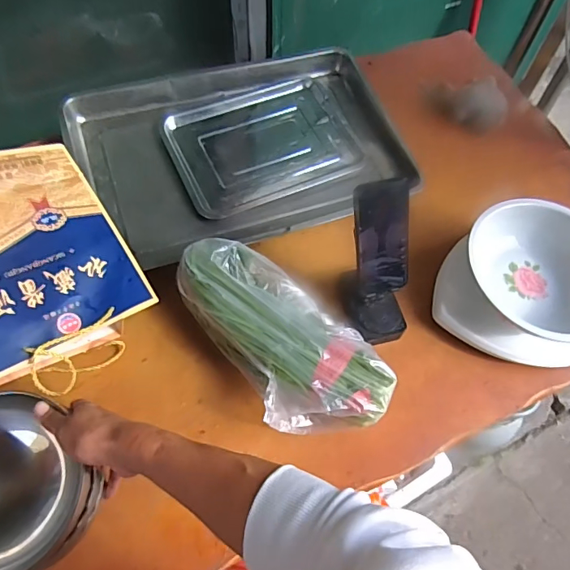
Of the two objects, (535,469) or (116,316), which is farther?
(535,469)

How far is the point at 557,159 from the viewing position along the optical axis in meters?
0.962

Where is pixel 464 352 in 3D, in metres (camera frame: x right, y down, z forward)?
(0.284, 0.108, 0.732)

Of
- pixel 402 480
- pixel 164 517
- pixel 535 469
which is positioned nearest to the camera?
pixel 164 517

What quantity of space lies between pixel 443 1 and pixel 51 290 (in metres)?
1.319

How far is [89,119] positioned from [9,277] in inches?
15.69

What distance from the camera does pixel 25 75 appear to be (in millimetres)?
1422

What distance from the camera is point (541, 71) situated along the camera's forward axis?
1440mm

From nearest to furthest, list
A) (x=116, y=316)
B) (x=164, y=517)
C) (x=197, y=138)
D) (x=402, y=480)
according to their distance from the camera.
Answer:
(x=164, y=517), (x=116, y=316), (x=197, y=138), (x=402, y=480)

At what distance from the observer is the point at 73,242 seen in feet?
2.213

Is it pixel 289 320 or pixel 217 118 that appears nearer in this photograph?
pixel 289 320

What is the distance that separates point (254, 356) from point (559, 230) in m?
0.531

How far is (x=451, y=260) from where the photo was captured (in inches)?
30.87

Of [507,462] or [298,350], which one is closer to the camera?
[298,350]

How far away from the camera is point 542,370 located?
728 mm

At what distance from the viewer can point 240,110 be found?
93.7cm

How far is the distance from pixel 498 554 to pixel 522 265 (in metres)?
1.070

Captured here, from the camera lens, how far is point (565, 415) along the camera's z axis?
1.390 m

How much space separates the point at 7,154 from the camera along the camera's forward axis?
0.675 metres

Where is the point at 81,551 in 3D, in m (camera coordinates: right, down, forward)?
(-0.253, 0.332, 0.574)

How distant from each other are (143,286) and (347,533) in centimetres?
48.9

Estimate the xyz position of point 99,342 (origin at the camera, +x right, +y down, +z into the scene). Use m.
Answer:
(-0.283, 0.087, 0.702)

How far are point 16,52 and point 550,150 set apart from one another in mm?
1475
